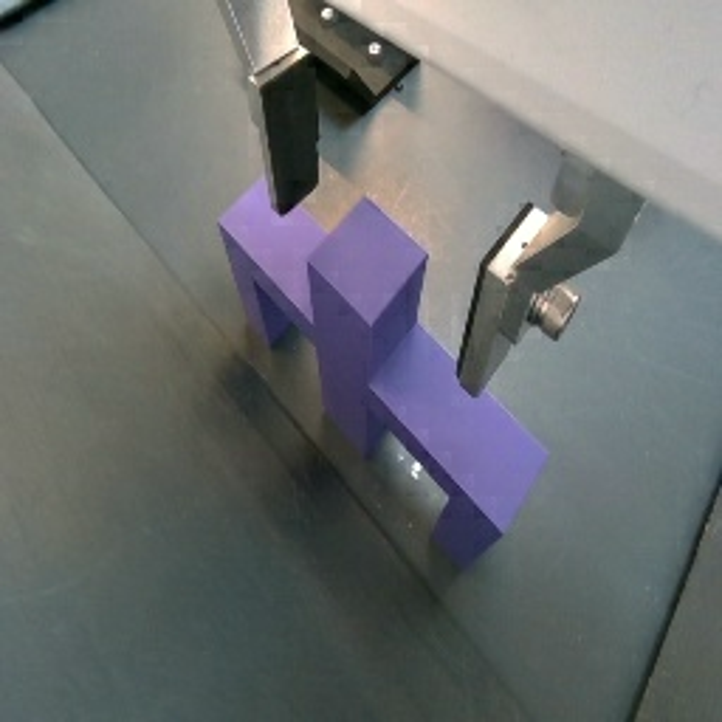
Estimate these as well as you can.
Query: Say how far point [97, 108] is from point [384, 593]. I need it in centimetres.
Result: 33.4 centimetres
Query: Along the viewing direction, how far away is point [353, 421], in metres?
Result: 0.212 metres
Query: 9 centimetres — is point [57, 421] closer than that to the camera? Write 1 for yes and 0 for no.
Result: 0
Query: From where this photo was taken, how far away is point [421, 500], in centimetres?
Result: 22.4 centimetres
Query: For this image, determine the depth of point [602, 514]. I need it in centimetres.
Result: 22.1 centimetres
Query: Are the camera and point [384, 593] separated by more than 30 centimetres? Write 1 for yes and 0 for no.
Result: 0
